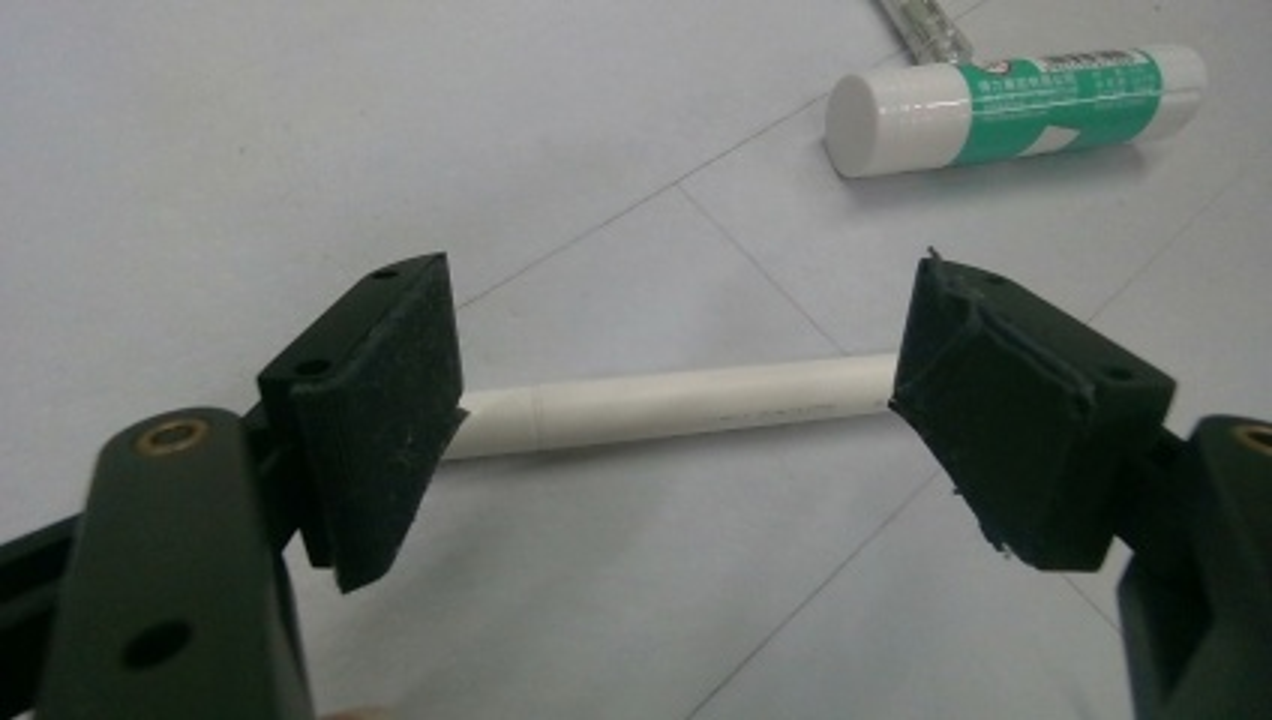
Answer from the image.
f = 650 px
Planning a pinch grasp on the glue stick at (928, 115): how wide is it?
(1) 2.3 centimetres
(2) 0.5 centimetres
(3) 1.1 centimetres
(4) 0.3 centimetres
1
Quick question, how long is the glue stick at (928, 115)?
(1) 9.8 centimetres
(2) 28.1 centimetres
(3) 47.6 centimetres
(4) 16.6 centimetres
1
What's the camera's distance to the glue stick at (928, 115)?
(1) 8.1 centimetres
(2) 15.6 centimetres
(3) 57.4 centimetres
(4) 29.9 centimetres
2
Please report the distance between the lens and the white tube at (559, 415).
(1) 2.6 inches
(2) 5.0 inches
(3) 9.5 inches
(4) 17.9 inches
2
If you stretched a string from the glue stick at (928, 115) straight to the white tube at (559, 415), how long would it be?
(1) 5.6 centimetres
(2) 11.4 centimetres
2
